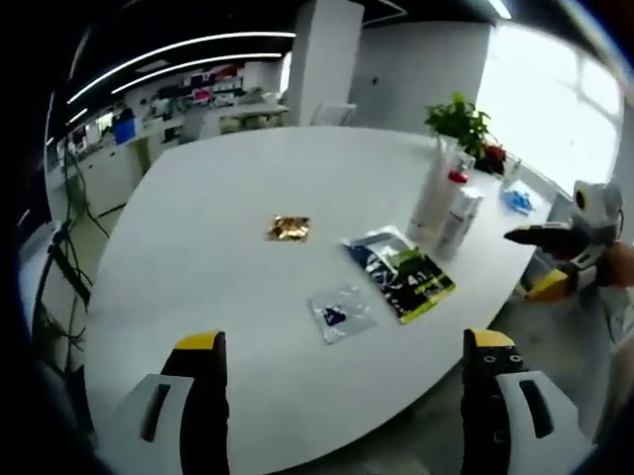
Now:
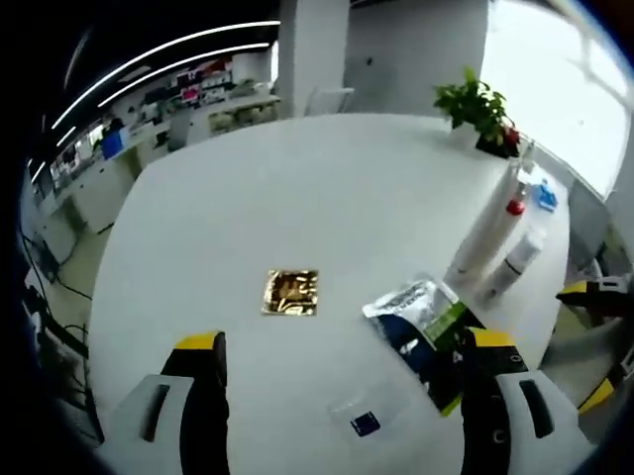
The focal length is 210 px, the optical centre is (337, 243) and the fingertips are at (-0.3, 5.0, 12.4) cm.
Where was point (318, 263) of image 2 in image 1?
[311, 215]
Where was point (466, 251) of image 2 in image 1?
[418, 208]
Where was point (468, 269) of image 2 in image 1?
[423, 224]
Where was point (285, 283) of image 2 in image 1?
[285, 223]
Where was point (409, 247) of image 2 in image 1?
[381, 213]
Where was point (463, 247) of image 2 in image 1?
[416, 206]
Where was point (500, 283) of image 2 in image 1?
[449, 231]
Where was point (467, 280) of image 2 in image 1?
[424, 236]
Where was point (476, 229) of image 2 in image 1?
[425, 191]
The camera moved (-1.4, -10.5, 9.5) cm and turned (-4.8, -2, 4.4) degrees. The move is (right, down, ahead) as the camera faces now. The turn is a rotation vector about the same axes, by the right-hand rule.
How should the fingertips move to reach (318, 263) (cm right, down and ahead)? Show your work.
Same point in image 1: (311, 215)
Lens distortion: small
With the camera's turn undone = (311, 215) rotated by (4.8, 2, -4.4) degrees = (315, 199)
Parallax in y = 199 − 263 = -64 px
Pixels from centre = 199 − 243 = -44 px
Depth = (focal length × move down − pixels from centre × move ahead) / parallax = (210 × (-10.5) − (-44) × 9.5) / (-64) = (-2205 − (-418)) / (-64) = -1787 / (-64) = 27.9 cm
Right of the camera = (x − centre x) × depth / focal length = (318 − 337) × 27.9 / 210 = -2.5 cm
Down from the camera = (y − centre y) × depth / focal length = (263 − 243) × 27.9 / 210 = 2.7 cm
From the fingertips = (right, down, depth) − fingertips = (-2.5, 2.7, 27.9) − (-0.3, 5.0, 12.4) = (-2.2, -2.3, 15.5) cm
Between the fingers? no
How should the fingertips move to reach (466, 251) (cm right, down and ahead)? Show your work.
Same point in image 1: (418, 208)
Lens distortion: too large to triangulate
Estimated depth ≈ 21.3 cm
Right of the camera ≈ 15.0 cm
Down from the camera ≈ 1.0 cm
From the fingertips = (right, down, depth) − fingertips = (15.0, 1.0, 21.3) − (-0.3, 5.0, 12.4) = (15.3, -4.0, 8.9) cm
Between the fingers? no
